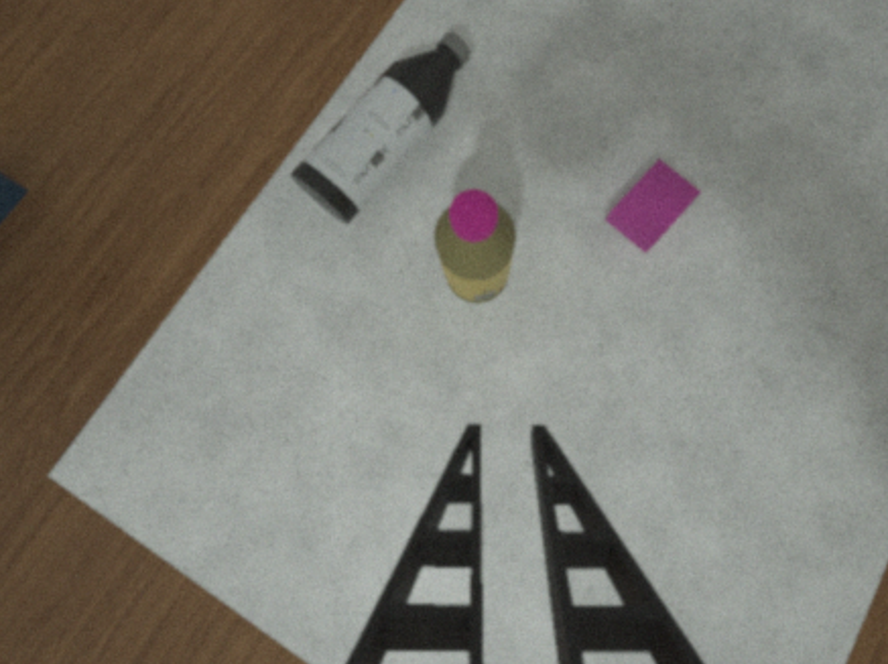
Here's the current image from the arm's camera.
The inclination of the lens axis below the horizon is 81 deg.
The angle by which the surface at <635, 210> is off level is 0 deg.
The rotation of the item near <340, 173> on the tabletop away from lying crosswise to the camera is 51 deg.
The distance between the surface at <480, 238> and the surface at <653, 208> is 19.5 centimeters.
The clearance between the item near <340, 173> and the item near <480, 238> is 8.0 centimeters.
